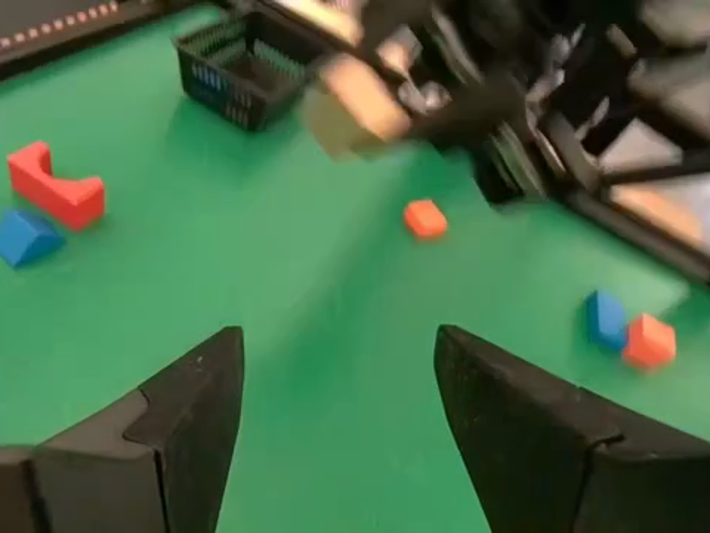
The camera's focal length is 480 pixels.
The estimated width of the blue block at (25, 239) is 3.5cm.
Seen from the camera, the red arch block at (71, 200) lies at a depth of 32.2cm.
Measured point to point, the red arch block at (71, 200) and the blue block at (25, 239) are 3.8cm apart.
